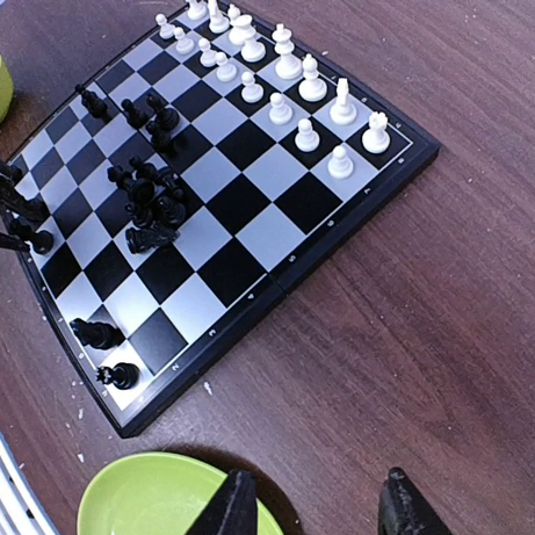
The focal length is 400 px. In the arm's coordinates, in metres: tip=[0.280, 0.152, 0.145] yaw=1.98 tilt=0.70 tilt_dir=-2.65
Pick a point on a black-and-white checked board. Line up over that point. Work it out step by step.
Black-and-white checked board: at (269, 211)
Spot straight below the gripper: (332, 432)
Offset right in the image ≈ -0.035 m
Offset up in the image ≈ 0.134 m
Image right, in the arm's axes = (cos(yaw), sin(yaw)) = (cos(1.98), sin(1.98)) = (-0.398, 0.917)
Image up, in the arm's axes = (-sin(yaw), cos(yaw)) = (-0.917, -0.398)
Move = offset right * image right + offset up * image up = -0.035 * (-0.398, 0.917) + 0.134 * (-0.917, -0.398) = (-0.109, -0.085) m
Goal = tip + move = (0.280, 0.152) + (-0.109, -0.085) = (0.171, 0.067) m
Length of the move = sqrt((-0.109)^2 + (-0.085)^2) = 0.138 m
Lined up already (within 0.02 m)? 0.138 >= 0.02, so no
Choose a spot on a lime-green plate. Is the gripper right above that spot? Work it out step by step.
Lime-green plate: at (143, 501)
Spot straight below the gripper: (332, 432)
Offset right in the image ≈ -0.123 m
Offset up in the image ≈ -0.053 m
Image right, in the arm's axes = (cos(yaw), sin(yaw)) = (cos(1.98), sin(1.98)) = (-0.398, 0.917)
Image up, in the arm's axes = (-sin(yaw), cos(yaw)) = (-0.917, -0.398)
Move = offset right * image right + offset up * image up = -0.123 * (-0.398, 0.917) + (-0.053) * (-0.917, -0.398) = (0.098, -0.092) m
Goal = tip + move = (0.280, 0.152) + (0.098, -0.092) = (0.378, 0.060) m
Length of the move = sqrt(0.098^2 + (-0.092)^2) = 0.134 m
Lined up (within 0.02 m)? 0.134 >= 0.02, so no
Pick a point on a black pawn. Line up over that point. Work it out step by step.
Black pawn: at (99, 335)
Spot straight below the gripper: (332, 432)
Offset right in the image ≈ -0.143 m
Offset up in the image ≈ 0.055 m
Image right, in the arm's axes = (cos(yaw), sin(yaw)) = (cos(1.98), sin(1.98)) = (-0.398, 0.917)
Image up, in the arm's axes = (-sin(yaw), cos(yaw)) = (-0.917, -0.398)
Move = offset right * image right + offset up * image up = -0.143 * (-0.398, 0.917) + 0.055 * (-0.917, -0.398) = (0.006, -0.153) m
Goal = tip + move = (0.280, 0.152) + (0.006, -0.153) = (0.286, -0.001) m
Length of the move = sqrt(0.006^2 + (-0.153)^2) = 0.153 m
Lined up already (within 0.02 m)? 0.153 >= 0.02, so no
